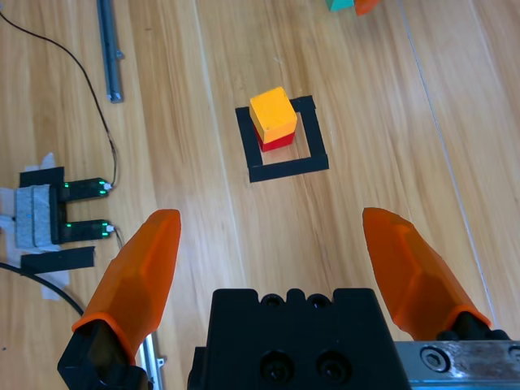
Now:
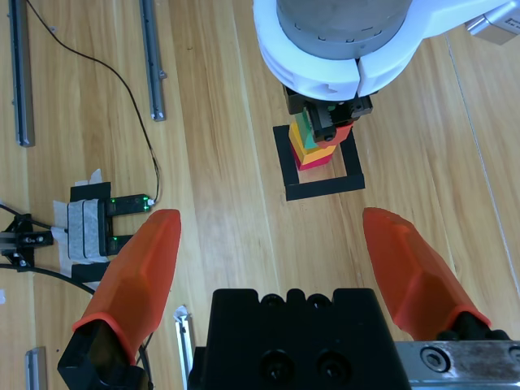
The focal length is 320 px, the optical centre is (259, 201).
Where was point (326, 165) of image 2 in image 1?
[289, 146]
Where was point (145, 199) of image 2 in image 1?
[102, 183]
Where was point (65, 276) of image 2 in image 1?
[15, 267]
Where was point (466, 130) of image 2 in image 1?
[426, 111]
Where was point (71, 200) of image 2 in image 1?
[20, 186]
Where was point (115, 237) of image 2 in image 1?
[69, 224]
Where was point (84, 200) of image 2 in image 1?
[34, 185]
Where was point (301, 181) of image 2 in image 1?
[264, 163]
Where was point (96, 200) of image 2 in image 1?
[47, 185]
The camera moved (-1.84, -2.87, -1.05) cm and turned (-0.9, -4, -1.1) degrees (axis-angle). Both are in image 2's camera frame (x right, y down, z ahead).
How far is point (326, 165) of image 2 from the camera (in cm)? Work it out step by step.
In image 1: (289, 146)
Lens distortion: small
With the camera's turn undone = (289, 146) rotated by (0.9, 4, 1.1) degrees = (313, 141)
Disparity in y = 141 - 165 = -24 px
Pixels from centre = 141 - 201 = -60 px
Depth = (focal length * move down - pixels from centre * move ahead) / disparity = (320 * (-2.87) - (-60) * (-1.05)) / (-24) = (-918.4 - 63) / (-24) = -981.4 / (-24) = 40.9 cm
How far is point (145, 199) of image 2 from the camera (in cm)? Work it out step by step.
In image 1: (102, 183)
Lens distortion: small
With the camera's turn undone = (102, 183) rotated by (0.9, 4, 1.1) degrees = (129, 176)
Disparity in y = 176 - 199 = -23 px
Pixels from centre = 176 - 201 = -25 px
Depth = (focal length * move down - pixels from centre * move ahead) / disparity = (320 * (-2.87) - (-25) * (-1.05)) / (-23) = (-918.4 - 26.25) / (-23) = -944.65 / (-23) = 41.1 cm
